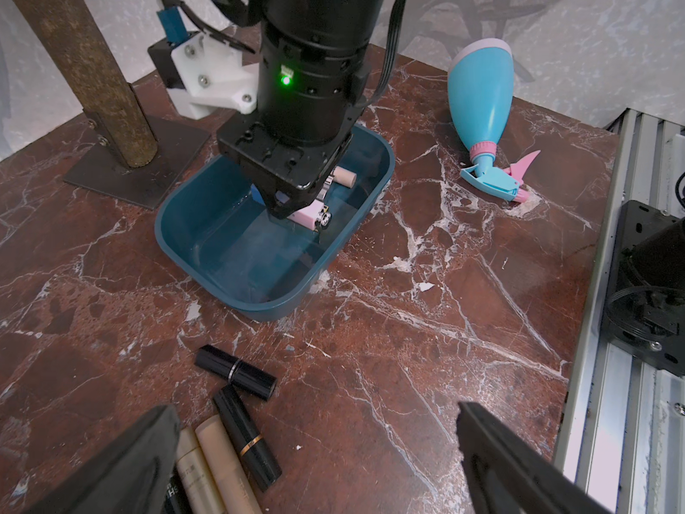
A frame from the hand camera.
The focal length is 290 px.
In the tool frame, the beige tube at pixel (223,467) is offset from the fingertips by 7.0 cm to the left, 14.9 cm down and 6.6 cm forward.
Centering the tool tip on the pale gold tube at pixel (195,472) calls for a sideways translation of 9.1 cm to the left.
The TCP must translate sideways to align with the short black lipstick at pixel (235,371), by 7.0 cm to the left.
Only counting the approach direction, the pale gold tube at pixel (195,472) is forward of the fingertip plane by 6.4 cm.
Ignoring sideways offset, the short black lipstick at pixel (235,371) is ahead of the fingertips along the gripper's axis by 12.1 cm.
